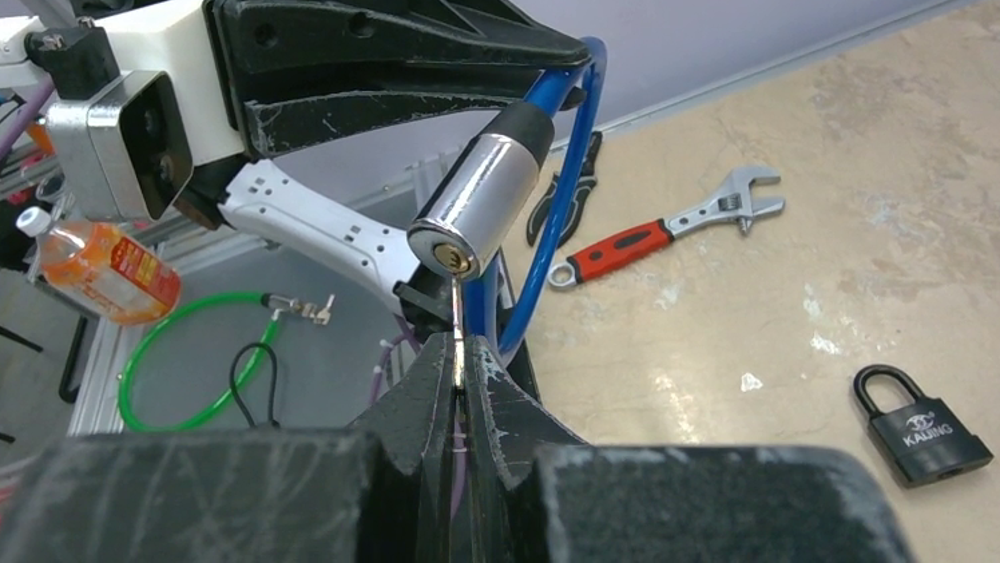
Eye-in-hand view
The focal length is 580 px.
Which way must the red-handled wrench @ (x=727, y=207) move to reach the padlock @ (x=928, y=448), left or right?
right
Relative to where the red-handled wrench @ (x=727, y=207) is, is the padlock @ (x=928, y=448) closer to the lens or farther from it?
closer
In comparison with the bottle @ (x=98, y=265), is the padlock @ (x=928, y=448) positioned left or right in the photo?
right
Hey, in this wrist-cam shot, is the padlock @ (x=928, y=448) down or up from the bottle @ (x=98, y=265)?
down
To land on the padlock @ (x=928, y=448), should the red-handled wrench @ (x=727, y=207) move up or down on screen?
down
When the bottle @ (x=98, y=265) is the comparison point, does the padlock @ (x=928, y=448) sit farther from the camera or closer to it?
closer
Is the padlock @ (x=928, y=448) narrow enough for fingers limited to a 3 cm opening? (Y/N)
N.
